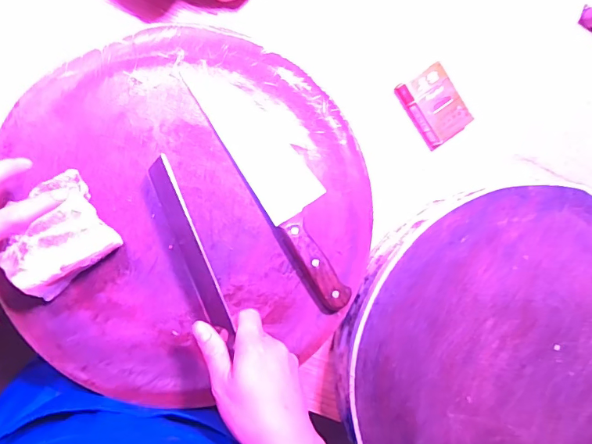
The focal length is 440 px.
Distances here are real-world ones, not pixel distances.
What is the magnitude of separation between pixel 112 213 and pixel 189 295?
11.7 centimetres

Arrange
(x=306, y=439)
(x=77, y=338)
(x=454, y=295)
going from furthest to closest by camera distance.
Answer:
(x=454, y=295), (x=77, y=338), (x=306, y=439)

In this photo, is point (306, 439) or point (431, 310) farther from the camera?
point (431, 310)

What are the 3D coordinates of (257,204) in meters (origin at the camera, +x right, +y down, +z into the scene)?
(-0.042, -0.019, 0.470)

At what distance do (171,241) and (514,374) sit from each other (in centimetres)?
40.9

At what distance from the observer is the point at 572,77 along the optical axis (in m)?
0.627

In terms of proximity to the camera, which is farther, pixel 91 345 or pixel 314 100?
pixel 314 100

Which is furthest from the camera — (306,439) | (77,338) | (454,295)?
(454,295)

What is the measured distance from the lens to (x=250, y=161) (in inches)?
18.55

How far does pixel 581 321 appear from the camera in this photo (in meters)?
0.517

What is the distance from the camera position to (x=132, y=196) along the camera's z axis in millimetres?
447

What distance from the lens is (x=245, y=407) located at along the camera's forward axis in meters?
0.346

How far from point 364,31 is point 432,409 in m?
0.513

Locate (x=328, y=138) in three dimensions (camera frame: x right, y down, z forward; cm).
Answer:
(3.6, -9.3, 48.8)

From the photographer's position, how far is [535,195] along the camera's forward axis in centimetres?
49.3

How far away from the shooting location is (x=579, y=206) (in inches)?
19.70

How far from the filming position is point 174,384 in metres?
0.450

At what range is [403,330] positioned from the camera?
45.8cm

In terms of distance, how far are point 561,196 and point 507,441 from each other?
27.5cm

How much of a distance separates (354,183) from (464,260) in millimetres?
144

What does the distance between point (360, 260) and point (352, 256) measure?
1.2 cm

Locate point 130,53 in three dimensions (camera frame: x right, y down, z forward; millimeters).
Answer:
(-171, -174, 443)

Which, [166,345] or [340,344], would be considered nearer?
[166,345]
